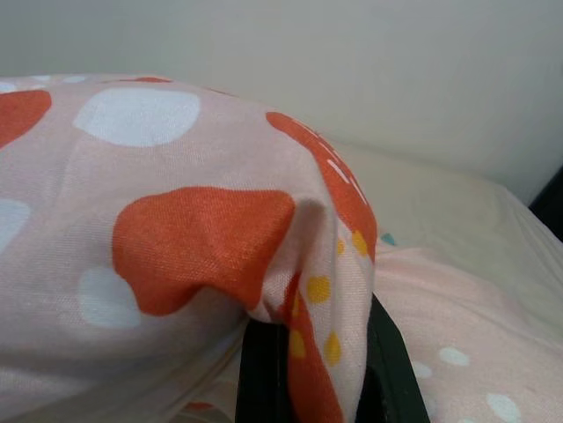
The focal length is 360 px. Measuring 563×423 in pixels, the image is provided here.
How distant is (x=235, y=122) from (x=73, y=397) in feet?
0.213

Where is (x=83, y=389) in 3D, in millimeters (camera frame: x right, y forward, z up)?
(-40, 71, -36)

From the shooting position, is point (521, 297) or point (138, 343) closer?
point (138, 343)

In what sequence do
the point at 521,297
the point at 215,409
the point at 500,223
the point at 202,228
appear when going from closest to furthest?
the point at 202,228 → the point at 215,409 → the point at 521,297 → the point at 500,223

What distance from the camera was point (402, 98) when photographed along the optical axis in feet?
2.680

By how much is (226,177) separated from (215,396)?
60 mm

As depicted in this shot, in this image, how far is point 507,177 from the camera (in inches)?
35.86

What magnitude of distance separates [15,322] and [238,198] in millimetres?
44

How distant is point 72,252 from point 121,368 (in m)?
0.025

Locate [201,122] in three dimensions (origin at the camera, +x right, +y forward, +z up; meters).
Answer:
(-0.017, 0.076, 0.018)

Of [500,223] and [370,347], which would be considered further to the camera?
[500,223]

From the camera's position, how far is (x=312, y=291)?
62 millimetres

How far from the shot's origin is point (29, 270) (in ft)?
0.206

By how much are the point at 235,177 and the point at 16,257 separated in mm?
41

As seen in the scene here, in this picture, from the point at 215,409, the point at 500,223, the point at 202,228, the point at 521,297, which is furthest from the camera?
the point at 500,223

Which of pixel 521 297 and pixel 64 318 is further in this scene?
pixel 521 297

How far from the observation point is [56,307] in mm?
63

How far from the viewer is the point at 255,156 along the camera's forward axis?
0.233 ft

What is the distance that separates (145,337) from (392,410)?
45 mm

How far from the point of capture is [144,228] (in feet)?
0.201

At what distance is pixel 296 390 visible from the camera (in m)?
0.063

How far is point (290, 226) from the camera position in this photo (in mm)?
63

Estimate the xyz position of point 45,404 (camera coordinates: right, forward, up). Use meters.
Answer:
(-0.046, 0.070, -0.038)
